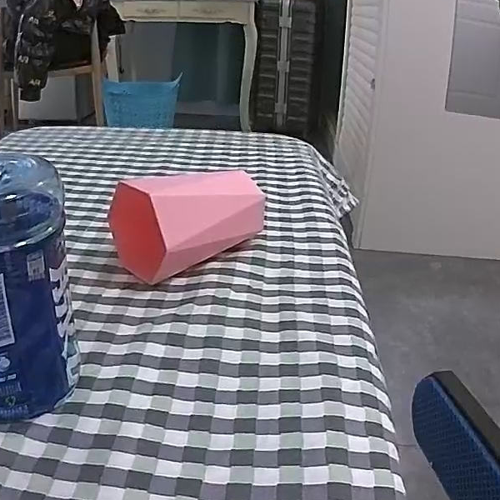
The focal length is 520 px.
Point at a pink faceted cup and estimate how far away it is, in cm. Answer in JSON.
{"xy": [186, 222], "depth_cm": 31.8}
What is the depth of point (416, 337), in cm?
111.6
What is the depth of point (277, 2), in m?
2.272
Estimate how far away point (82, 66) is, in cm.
202.8
